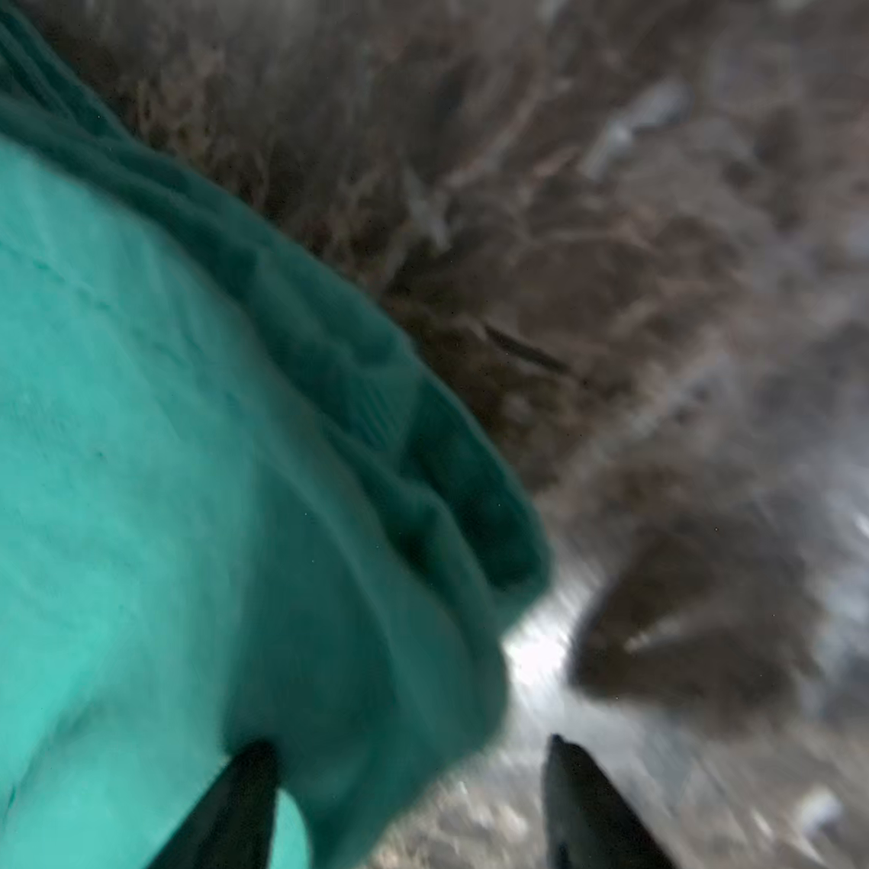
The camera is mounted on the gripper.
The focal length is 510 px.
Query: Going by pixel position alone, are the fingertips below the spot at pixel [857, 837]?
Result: No.
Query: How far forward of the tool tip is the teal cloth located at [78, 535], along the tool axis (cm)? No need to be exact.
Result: Around 3 cm forward.
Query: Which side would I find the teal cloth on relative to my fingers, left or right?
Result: Left!
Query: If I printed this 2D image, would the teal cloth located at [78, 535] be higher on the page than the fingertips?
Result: Yes.
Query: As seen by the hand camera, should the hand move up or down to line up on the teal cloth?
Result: Shift up.
